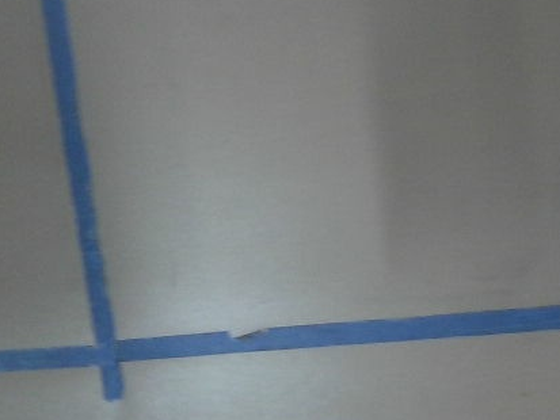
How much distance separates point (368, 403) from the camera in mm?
263

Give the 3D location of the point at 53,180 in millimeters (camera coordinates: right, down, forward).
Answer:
(-95, -12, 269)

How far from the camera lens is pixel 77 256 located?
0.273m

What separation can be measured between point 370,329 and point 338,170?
0.067 m

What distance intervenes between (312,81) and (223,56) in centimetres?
3.7

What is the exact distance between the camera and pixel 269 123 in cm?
25.1

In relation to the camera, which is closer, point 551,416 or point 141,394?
point 551,416

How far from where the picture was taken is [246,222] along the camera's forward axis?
25.9cm

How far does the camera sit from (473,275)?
247 millimetres

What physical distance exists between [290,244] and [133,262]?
0.223 feet

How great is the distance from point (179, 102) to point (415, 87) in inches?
3.67

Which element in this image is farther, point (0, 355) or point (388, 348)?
point (0, 355)

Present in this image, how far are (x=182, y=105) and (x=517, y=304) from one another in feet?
0.509

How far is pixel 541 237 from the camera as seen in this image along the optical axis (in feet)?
0.790

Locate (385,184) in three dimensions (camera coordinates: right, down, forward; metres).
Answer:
(0.042, -0.010, 0.247)

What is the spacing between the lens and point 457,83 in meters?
0.237

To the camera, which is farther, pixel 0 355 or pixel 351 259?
pixel 0 355

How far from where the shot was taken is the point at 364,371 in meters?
0.261

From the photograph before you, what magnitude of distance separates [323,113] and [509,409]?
142 mm

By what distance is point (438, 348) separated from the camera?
0.254 meters

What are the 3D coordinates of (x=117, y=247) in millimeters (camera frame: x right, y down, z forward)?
(-69, 16, 269)
